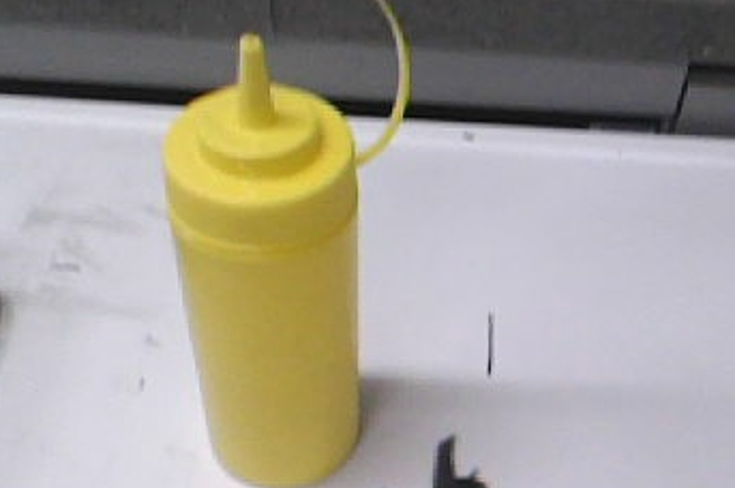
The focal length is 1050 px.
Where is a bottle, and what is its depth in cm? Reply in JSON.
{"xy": [260, 157], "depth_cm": 31.1}
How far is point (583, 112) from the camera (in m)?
0.599
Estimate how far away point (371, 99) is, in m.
0.599
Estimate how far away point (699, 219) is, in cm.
55.0
